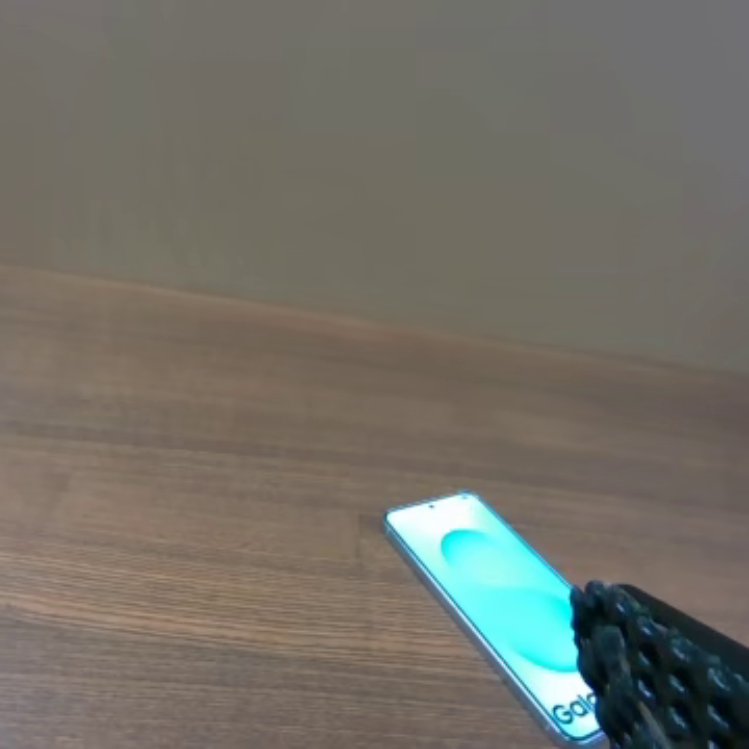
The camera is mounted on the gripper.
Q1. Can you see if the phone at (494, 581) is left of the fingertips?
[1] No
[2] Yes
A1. 1

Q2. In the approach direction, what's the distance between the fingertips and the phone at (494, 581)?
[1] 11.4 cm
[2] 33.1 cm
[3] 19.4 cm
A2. 3

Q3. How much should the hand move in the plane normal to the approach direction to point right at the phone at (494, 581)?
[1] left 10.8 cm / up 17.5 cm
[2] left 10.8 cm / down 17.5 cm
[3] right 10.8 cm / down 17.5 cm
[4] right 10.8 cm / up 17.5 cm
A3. 3

